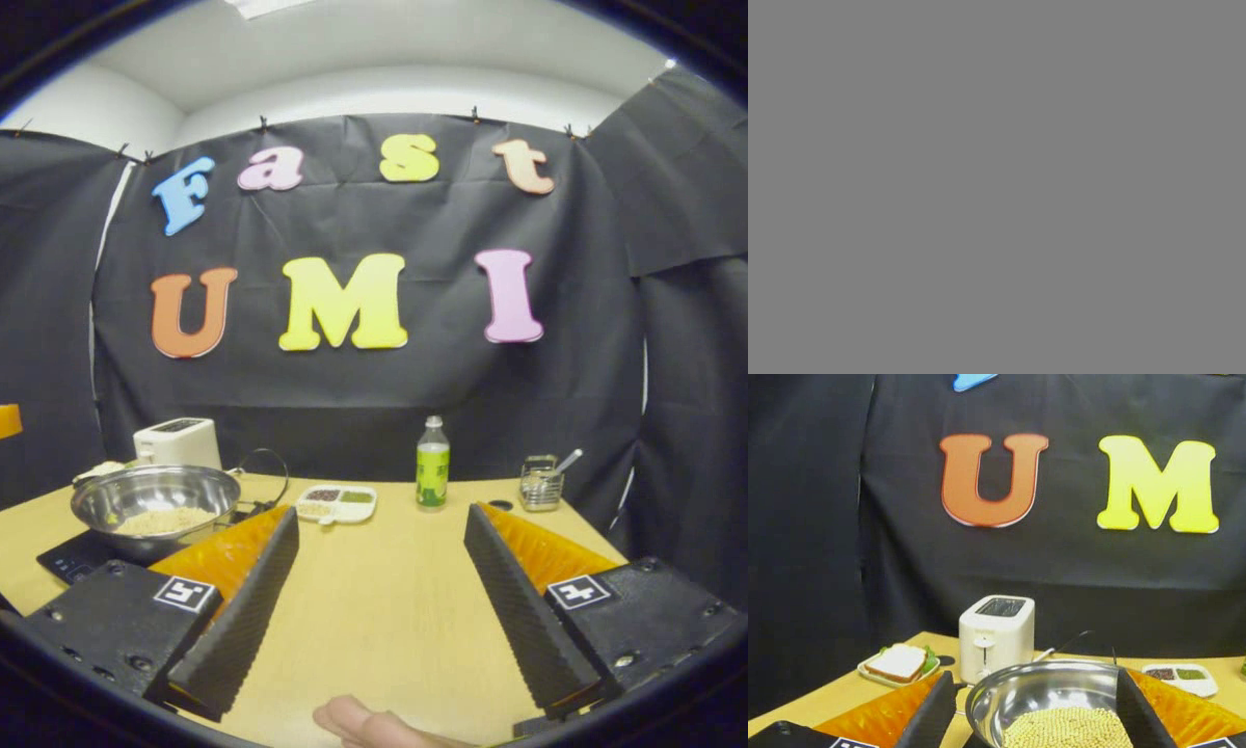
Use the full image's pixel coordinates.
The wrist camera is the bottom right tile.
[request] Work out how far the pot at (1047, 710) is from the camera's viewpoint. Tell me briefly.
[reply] In camera coordinates, the pot at (1047, 710) has a depth of 42.5 centimetres.
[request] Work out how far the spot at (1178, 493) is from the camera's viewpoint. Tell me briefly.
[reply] In camera coordinates, the spot at (1178, 493) has a depth of 73.4 centimetres.
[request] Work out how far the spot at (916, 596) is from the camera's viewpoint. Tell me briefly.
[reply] In camera coordinates, the spot at (916, 596) has a depth of 95.2 centimetres.
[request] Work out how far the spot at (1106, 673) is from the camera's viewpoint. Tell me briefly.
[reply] In camera coordinates, the spot at (1106, 673) has a depth of 44.4 centimetres.
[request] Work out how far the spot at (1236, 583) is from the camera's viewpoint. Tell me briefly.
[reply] In camera coordinates, the spot at (1236, 583) has a depth of 68.6 centimetres.
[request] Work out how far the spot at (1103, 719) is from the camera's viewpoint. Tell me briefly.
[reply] In camera coordinates, the spot at (1103, 719) has a depth of 38.5 centimetres.
